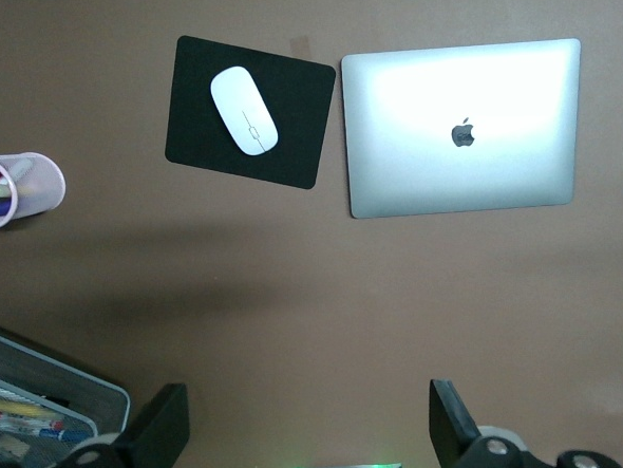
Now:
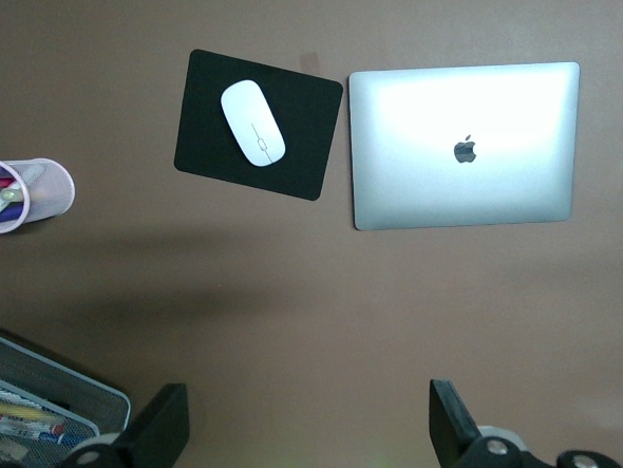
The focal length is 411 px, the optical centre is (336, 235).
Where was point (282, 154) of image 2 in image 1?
[275, 142]
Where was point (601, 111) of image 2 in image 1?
[603, 89]
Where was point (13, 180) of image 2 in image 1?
[0, 175]
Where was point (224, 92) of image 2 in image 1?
[213, 79]
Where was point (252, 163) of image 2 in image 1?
[245, 152]
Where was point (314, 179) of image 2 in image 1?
[308, 167]
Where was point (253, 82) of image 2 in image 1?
[243, 69]
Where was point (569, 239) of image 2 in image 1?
[572, 222]
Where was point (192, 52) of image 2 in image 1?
[179, 39]
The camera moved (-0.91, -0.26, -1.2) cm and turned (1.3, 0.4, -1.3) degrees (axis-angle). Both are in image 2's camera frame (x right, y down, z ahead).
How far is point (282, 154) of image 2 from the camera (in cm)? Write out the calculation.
Same point in image 1: (275, 142)
Lens distortion: small
Without the rotation = (275, 142) rotated by (-1.3, -0.4, 1.3) degrees = (274, 150)
Parallax in x = 274 - 282 = -8 px, too small to triangulate
Depth: about 54.9 cm
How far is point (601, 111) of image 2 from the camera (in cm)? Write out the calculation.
Same point in image 1: (603, 89)
Lens distortion: small
Without the rotation = (603, 89) rotated by (-1.3, -0.4, 1.3) degrees = (600, 106)
Parallax in y = 106 - 111 = -5 px, too small to triangulate
Depth: about 54.7 cm
